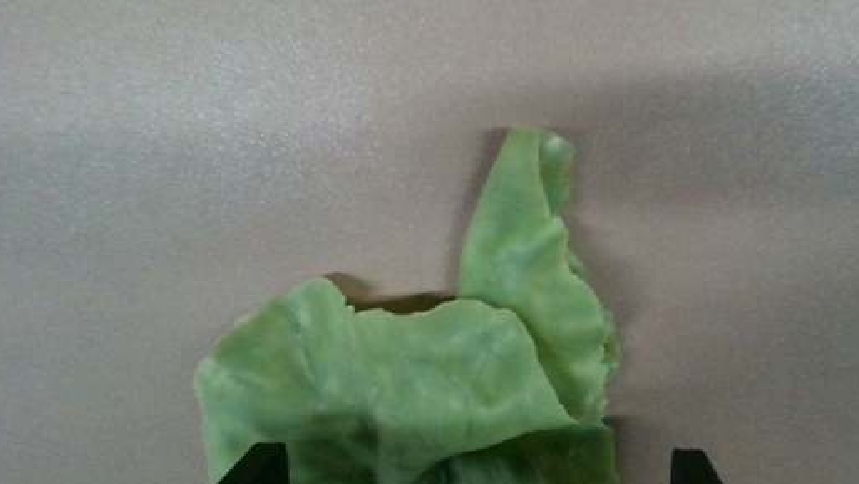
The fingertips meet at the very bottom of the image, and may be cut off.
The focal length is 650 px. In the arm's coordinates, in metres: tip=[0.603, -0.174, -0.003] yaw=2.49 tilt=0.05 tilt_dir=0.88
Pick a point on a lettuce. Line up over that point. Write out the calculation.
Lettuce: at (424, 473)
Spot straight below the gripper: (480, 480)
Error right in the image ~ -0.013 m
Error up in the image ~ 0.004 m
Image right, in the arm's axes = (cos(yaw), sin(yaw)) = (cos(2.49), sin(2.49)) = (-0.795, 0.606)
Image up, in the arm's axes = (-sin(yaw), cos(yaw)) = (-0.606, -0.795)
Move = error right * image right + error up * image up = -0.013 * (-0.795, 0.606) + 0.004 * (-0.606, -0.795) = (0.008, -0.011) m
Target = tip + move = (0.603, -0.174) + (0.008, -0.011) = (0.611, -0.185) m
Distance to move = sqrt(0.008**2 + (-0.011)**2) = 0.014 m
Already lined up (within 0.02 m)? 0.014 < 0.02, so yes
